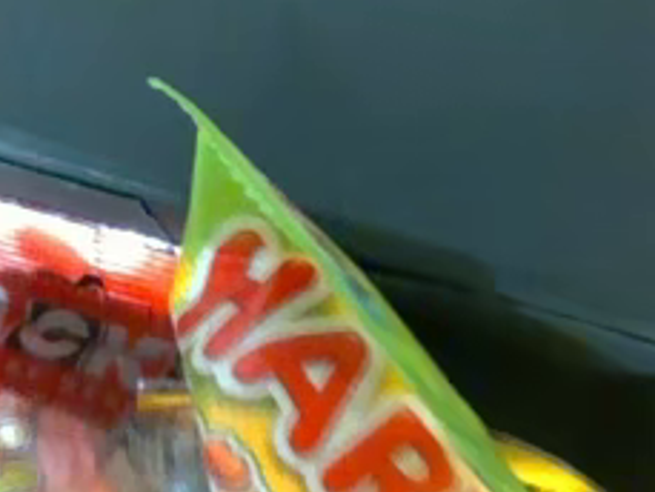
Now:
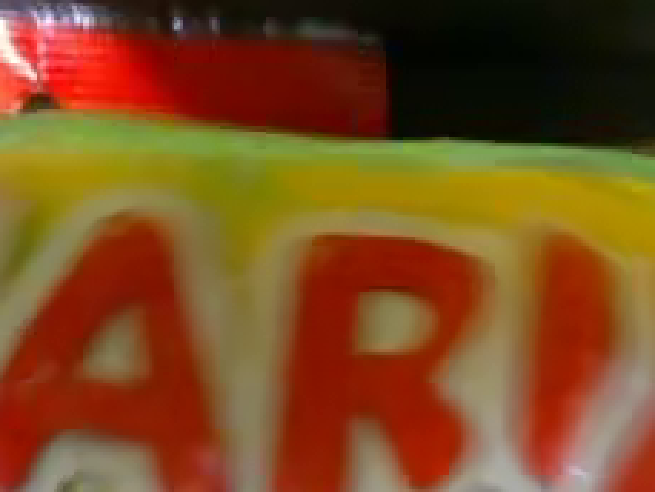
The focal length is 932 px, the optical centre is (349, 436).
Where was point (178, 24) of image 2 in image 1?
hidden
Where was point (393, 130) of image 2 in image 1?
hidden
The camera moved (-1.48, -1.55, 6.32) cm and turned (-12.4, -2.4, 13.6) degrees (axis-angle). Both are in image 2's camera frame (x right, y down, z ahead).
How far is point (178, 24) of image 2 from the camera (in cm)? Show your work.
In image 1: hidden, so can't triangulate
Depth by eye ≈ 14.0 cm
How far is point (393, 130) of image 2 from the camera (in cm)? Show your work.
In image 1: hidden, so can't triangulate
Depth by eye ≈ 16.4 cm
